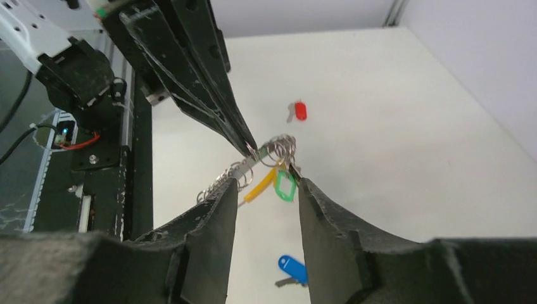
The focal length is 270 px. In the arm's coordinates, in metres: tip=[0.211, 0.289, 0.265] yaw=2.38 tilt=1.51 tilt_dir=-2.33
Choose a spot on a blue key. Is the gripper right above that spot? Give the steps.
Blue key: at (291, 266)
Spot straight below the gripper: (259, 278)
Error right in the image ≈ 0.044 m
Error up in the image ≈ 0.015 m
Image right, in the arm's axes = (cos(yaw), sin(yaw)) = (cos(2.38), sin(2.38)) = (-0.724, 0.690)
Image up, in the arm's axes = (-sin(yaw), cos(yaw)) = (-0.690, -0.724)
Move = error right * image right + error up * image up = 0.044 * (-0.724, 0.690) + 0.015 * (-0.690, -0.724) = (-0.042, 0.019) m
Target = tip + move = (0.211, 0.289) + (-0.042, 0.019) = (0.169, 0.308) m
Length of the move = sqrt((-0.042)^2 + 0.019^2) = 0.046 m
Lined up (within 0.02 m)? 0.046 >= 0.02, so no
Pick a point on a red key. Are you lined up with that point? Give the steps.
Red key: at (301, 114)
Spot straight below the gripper: (259, 278)
Error right in the image ≈ 0.075 m
Error up in the image ≈ 0.298 m
Image right, in the arm's axes = (cos(yaw), sin(yaw)) = (cos(2.38), sin(2.38)) = (-0.724, 0.690)
Image up, in the arm's axes = (-sin(yaw), cos(yaw)) = (-0.690, -0.724)
Move = error right * image right + error up * image up = 0.075 * (-0.724, 0.690) + 0.298 * (-0.690, -0.724) = (-0.260, -0.164) m
Target = tip + move = (0.211, 0.289) + (-0.260, -0.164) = (-0.049, 0.125) m
Length of the move = sqrt((-0.260)^2 + (-0.164)^2) = 0.307 m
Lined up (within 0.02 m)? 0.307 >= 0.02, so no
